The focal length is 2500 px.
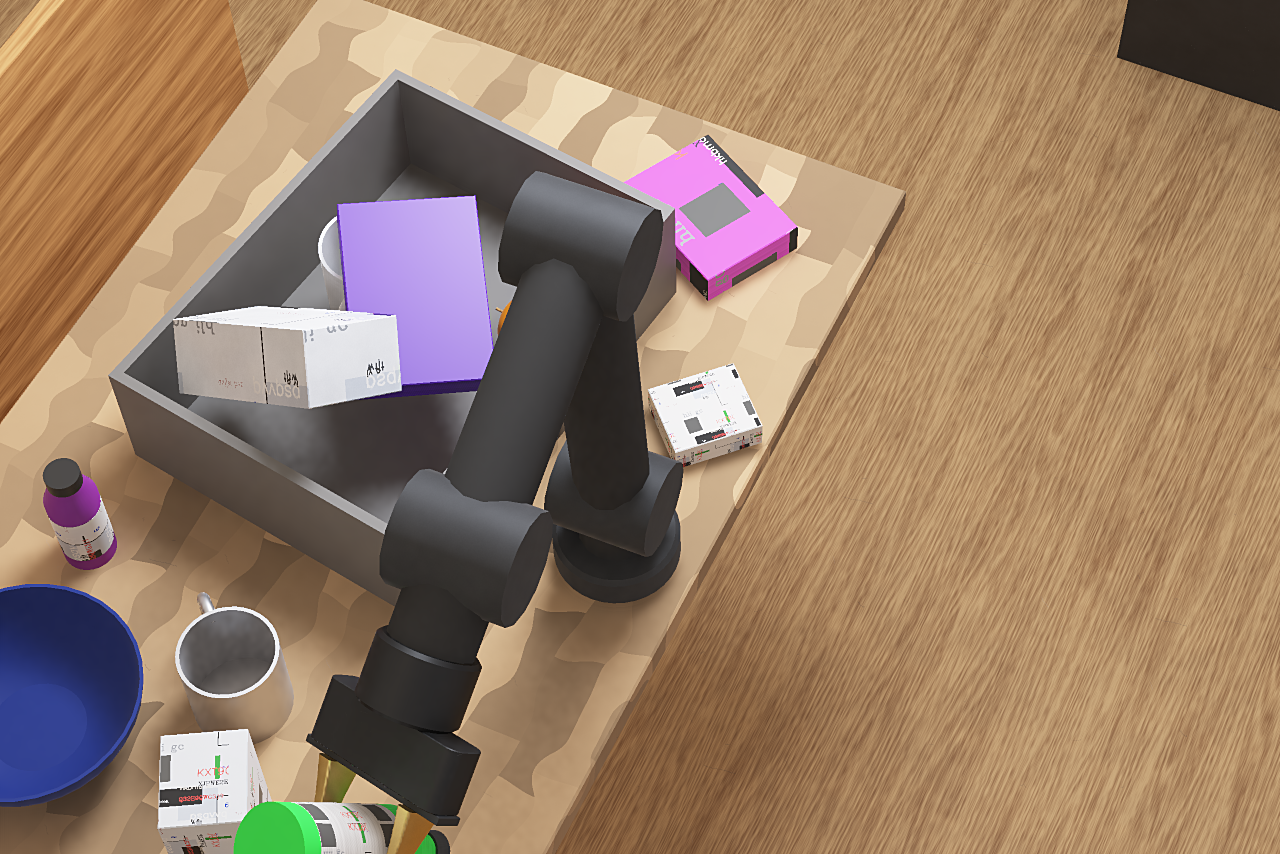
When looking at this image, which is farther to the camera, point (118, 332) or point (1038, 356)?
point (1038, 356)

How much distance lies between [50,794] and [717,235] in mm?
767

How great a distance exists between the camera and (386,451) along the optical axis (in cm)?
216.4

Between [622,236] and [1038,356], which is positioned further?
[1038,356]

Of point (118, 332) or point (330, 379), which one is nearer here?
point (330, 379)

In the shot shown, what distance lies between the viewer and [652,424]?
7.141 ft

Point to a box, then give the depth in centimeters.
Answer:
(717,217), 226.2 centimeters

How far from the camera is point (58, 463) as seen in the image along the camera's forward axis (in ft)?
6.659

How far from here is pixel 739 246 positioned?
224.3 cm

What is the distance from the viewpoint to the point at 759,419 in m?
2.145

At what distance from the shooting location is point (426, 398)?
7.198 ft

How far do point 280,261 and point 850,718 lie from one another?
3.092 ft

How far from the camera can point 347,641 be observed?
6.770 ft

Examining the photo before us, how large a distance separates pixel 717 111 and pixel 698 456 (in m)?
1.253

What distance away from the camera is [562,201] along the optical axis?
5.548ft

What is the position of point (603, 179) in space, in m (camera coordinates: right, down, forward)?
(-0.032, -0.215, 2.176)

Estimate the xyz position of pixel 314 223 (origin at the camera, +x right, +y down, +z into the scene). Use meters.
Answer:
(-0.291, -0.182, 2.237)

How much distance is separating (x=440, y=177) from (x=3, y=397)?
0.502 m
